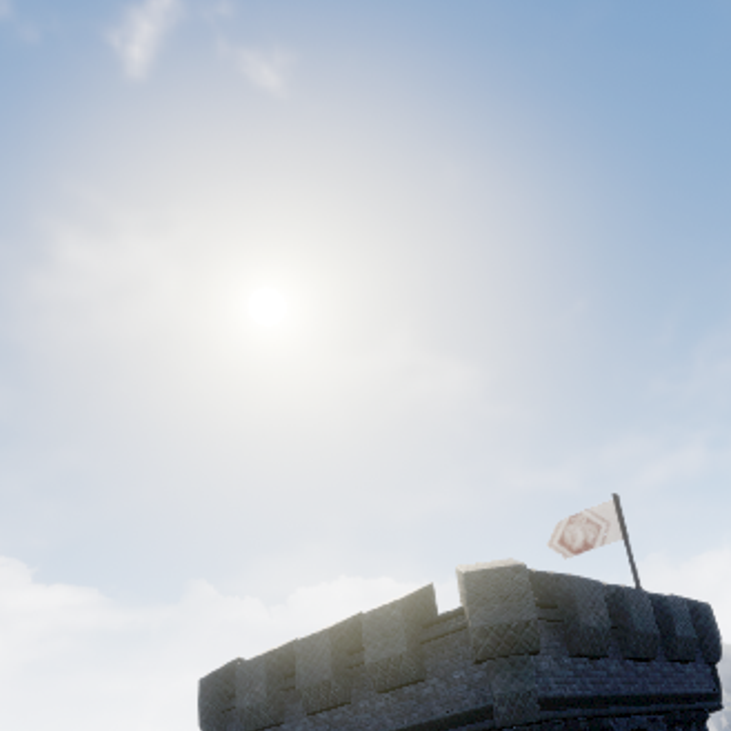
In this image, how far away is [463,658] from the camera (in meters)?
14.0

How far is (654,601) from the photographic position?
1841 cm

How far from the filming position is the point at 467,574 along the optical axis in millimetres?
14079

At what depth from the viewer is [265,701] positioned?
17.5 meters

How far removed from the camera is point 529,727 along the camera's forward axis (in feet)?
43.6

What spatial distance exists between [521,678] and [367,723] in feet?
14.1

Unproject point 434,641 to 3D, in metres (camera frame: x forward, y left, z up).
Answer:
(14.77, -1.54, -6.16)

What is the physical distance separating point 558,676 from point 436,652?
2.70 metres

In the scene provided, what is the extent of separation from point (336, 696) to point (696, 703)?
1049cm

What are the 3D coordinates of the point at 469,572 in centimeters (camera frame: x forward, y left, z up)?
(1410, -221, -440)

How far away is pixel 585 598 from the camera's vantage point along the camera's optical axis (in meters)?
15.2

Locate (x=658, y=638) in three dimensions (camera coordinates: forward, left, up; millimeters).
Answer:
(17828, -8176, -7689)

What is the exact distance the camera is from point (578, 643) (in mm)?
14483

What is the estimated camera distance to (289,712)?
1748cm

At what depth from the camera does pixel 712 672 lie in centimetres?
1918
